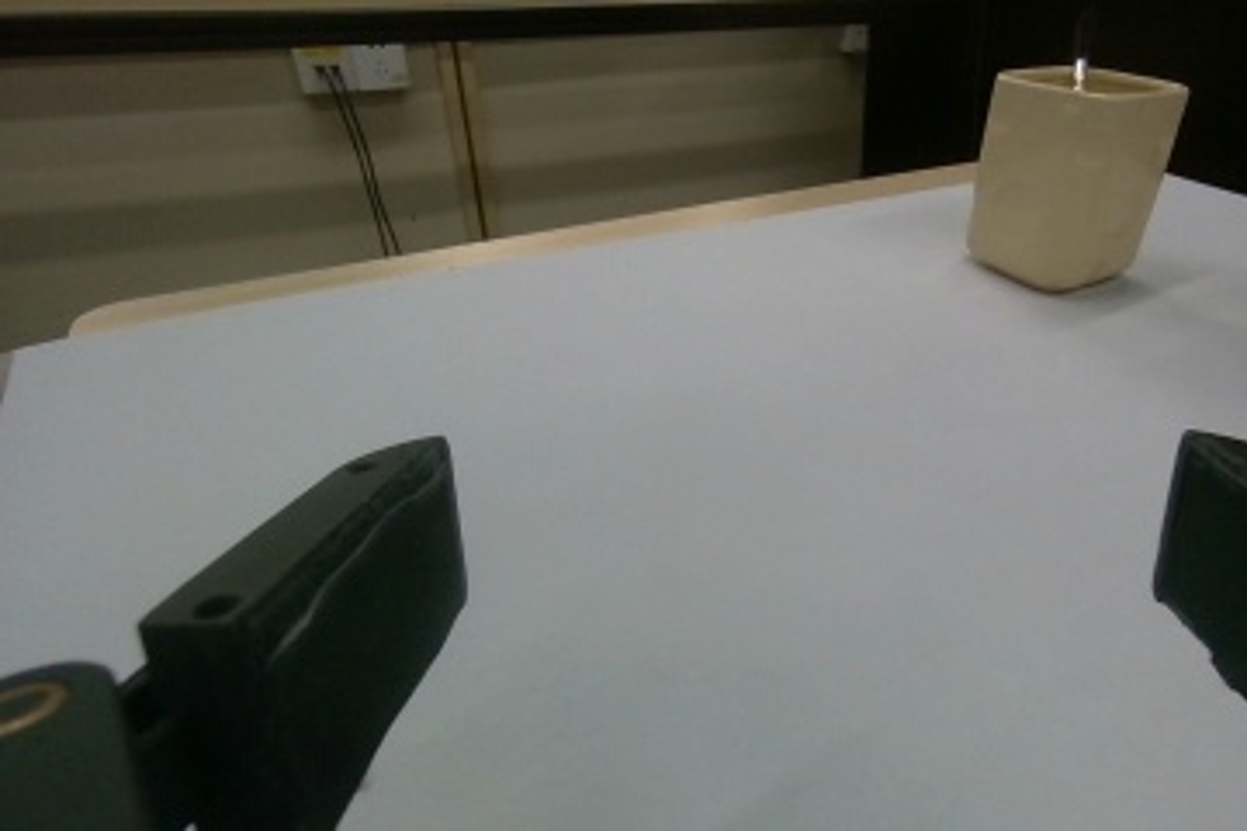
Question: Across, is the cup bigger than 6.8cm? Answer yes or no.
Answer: yes

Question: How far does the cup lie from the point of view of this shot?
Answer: approximately 38.4cm

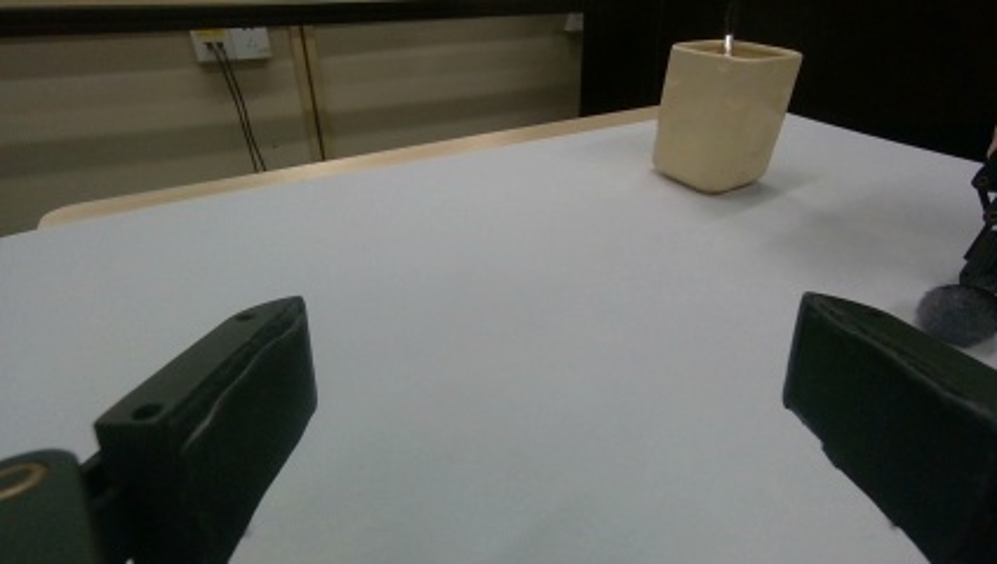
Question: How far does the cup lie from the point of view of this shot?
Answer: approximately 38.3cm

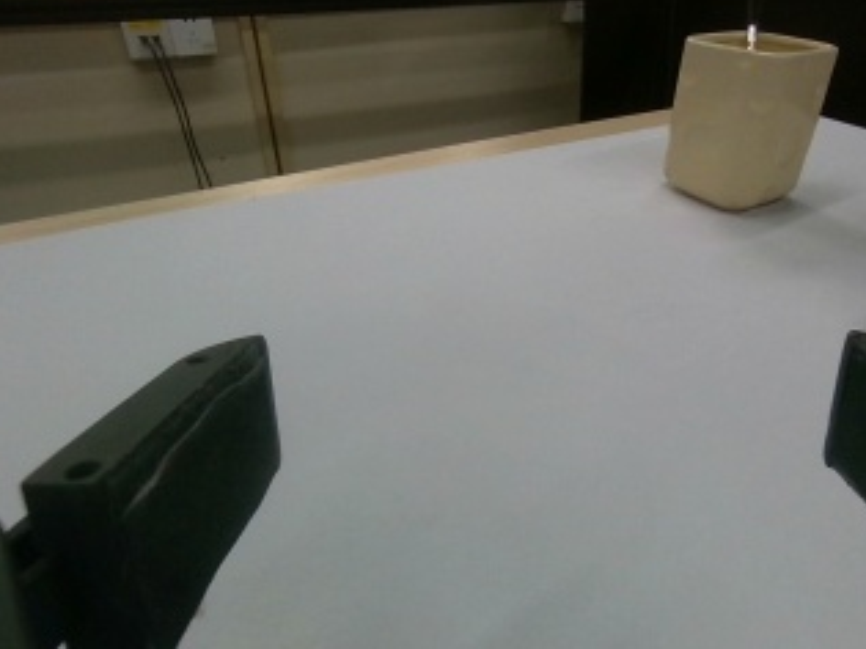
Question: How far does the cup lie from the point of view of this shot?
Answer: approximately 38.5cm

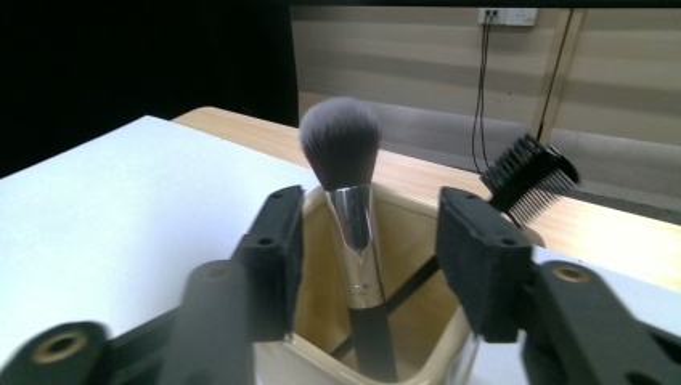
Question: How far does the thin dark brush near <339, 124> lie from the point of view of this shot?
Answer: approximately 14.0cm

